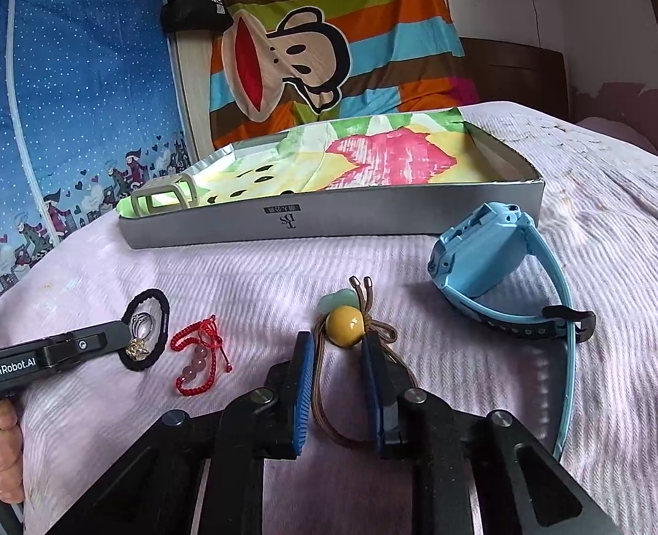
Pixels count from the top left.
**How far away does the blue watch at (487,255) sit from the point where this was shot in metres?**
0.118

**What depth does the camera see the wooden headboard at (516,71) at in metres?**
1.037

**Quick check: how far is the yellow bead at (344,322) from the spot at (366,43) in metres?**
1.541

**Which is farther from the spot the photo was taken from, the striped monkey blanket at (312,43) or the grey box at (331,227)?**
striped monkey blanket

